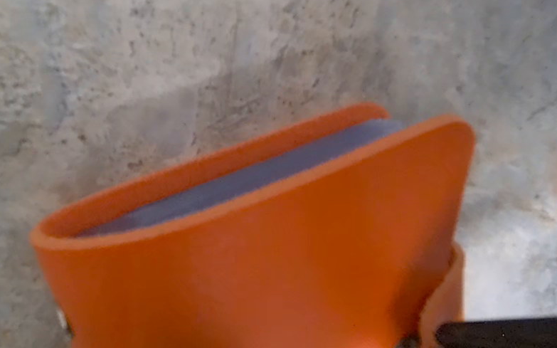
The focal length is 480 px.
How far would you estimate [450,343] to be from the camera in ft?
0.31

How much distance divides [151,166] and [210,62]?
20 millimetres

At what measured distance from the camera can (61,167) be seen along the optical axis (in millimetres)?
74

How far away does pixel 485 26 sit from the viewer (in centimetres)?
10.9

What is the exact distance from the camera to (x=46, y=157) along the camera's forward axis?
0.07 meters

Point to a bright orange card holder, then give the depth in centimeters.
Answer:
(255, 287), 7.8 centimeters

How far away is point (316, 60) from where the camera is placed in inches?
3.62

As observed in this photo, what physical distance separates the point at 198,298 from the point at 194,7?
0.04m

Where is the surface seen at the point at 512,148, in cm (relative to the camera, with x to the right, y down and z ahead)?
(5.2, -0.6, 12.3)

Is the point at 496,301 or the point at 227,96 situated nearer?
the point at 227,96

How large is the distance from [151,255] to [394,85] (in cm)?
6.1

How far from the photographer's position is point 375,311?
0.10 meters

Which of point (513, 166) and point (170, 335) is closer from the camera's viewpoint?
point (170, 335)

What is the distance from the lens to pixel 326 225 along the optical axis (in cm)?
8.1

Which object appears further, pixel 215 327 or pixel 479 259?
pixel 479 259

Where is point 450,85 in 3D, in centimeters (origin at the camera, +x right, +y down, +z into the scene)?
(3.5, -1.7, 10.9)

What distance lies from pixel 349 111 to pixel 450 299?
0.04m

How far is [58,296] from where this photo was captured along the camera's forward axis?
0.07 meters
